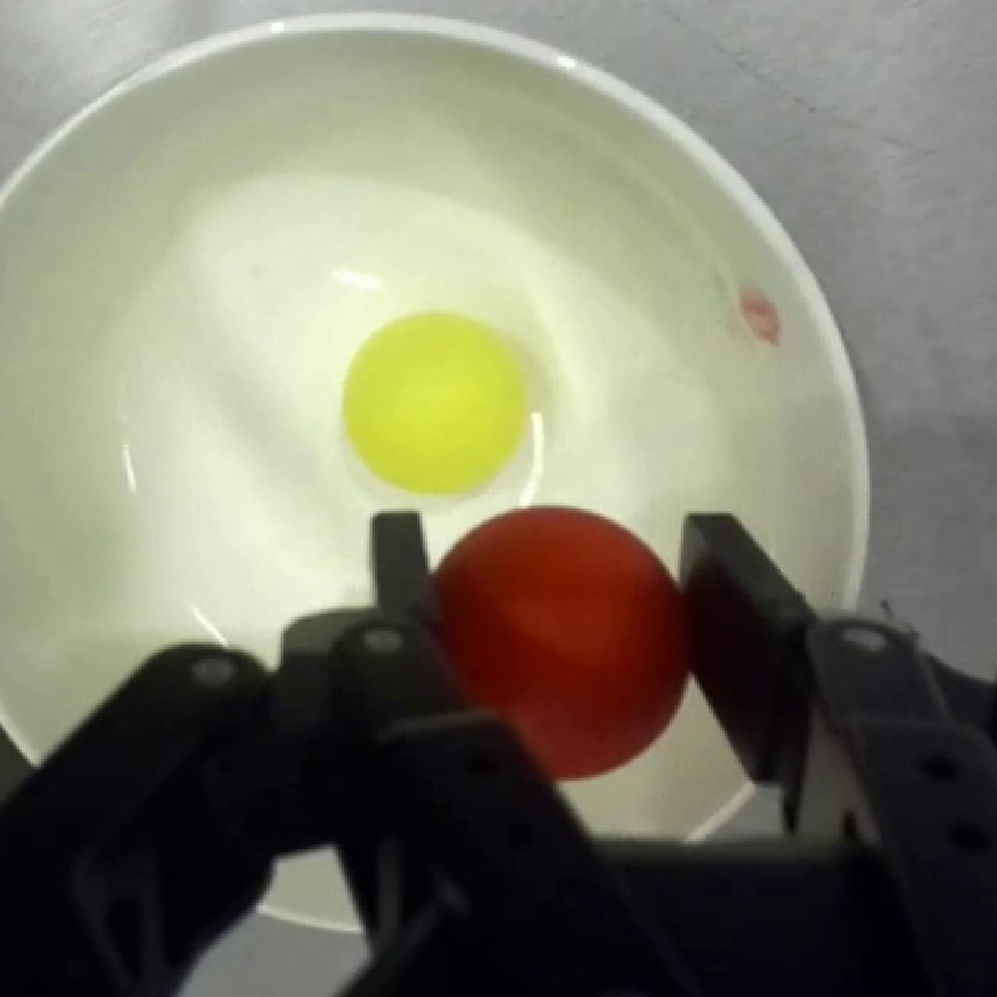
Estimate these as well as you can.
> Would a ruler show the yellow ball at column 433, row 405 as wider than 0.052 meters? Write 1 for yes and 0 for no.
0
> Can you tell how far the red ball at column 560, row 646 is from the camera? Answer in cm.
16 centimeters
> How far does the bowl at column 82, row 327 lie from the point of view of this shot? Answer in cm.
26 centimeters
